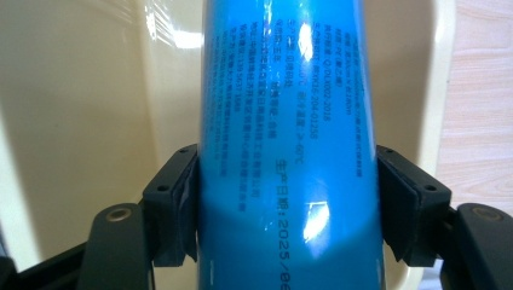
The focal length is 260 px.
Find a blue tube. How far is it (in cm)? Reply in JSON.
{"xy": [289, 235], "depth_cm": 6.4}
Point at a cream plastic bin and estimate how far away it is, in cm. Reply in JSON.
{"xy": [101, 57], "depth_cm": 15.5}
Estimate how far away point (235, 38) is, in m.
0.073
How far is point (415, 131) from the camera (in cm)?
11.0
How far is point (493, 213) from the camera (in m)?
0.064
